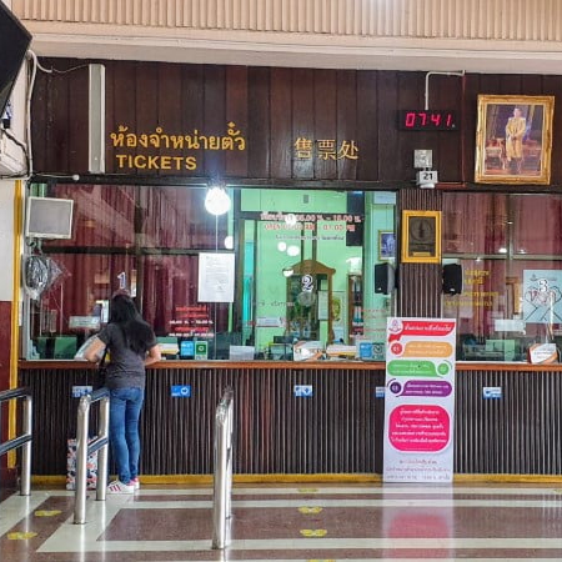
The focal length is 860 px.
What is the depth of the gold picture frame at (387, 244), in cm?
762.1
